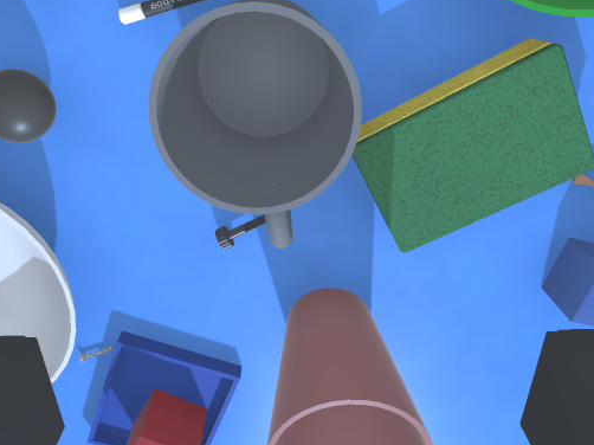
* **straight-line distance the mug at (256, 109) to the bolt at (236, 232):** 7.8 cm
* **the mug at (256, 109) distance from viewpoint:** 28.5 cm
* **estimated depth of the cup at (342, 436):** 31.1 cm
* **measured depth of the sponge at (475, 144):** 27.0 cm
